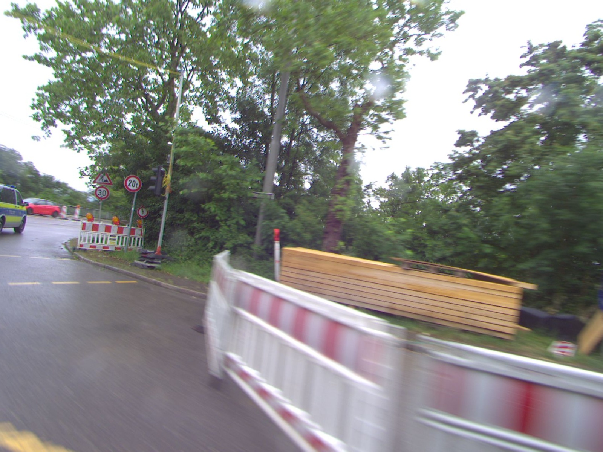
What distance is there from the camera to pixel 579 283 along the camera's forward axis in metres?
7.94

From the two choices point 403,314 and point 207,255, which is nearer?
point 403,314

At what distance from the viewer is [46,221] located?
31.6 m

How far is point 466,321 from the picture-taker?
7059 mm

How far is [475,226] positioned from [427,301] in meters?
6.50

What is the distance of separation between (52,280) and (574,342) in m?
10.8

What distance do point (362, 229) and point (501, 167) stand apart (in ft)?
14.3

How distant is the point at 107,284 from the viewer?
339 inches

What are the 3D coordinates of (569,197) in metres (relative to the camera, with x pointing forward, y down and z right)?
(7.74, -0.59, 5.77)

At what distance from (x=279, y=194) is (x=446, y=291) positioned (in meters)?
8.69

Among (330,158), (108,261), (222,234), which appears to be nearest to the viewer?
(222,234)

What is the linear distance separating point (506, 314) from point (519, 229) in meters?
3.67

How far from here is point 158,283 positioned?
357 inches

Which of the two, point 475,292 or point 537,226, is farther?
point 537,226

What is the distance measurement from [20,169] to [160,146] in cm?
8472

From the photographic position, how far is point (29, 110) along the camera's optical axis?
53.7ft

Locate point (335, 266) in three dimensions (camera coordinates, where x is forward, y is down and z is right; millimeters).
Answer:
(8266, 872, 768)

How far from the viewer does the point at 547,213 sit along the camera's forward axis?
7.83 meters

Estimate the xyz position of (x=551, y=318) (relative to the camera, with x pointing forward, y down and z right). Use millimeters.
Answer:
(7923, 1983, 5535)

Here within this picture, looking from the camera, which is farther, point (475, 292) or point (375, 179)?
point (375, 179)

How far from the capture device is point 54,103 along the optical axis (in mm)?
12687

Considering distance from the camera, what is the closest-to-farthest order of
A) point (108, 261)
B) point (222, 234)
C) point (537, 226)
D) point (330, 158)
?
point (537, 226) → point (222, 234) → point (108, 261) → point (330, 158)

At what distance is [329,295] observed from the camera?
27.2 ft
